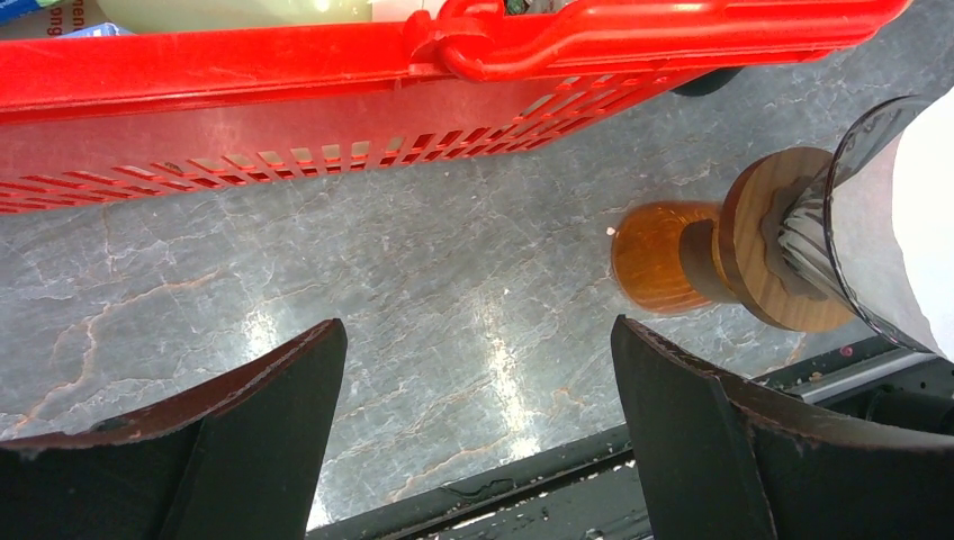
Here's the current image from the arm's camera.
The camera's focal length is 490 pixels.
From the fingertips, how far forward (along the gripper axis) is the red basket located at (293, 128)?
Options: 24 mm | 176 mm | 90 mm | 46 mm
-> 90 mm
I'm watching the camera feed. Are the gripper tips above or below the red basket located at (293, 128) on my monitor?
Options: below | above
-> below
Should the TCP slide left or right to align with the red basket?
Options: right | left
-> left
